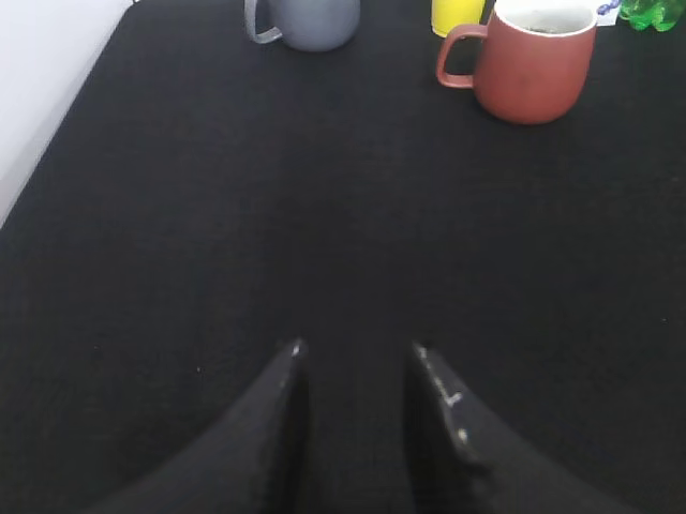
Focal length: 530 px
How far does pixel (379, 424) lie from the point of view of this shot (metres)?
0.277
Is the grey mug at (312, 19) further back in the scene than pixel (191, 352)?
Yes
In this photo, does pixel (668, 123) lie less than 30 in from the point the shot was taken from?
Yes
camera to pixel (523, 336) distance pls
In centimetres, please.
30.8
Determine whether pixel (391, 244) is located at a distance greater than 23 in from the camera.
No
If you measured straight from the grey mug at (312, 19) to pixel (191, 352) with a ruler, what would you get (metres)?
0.337
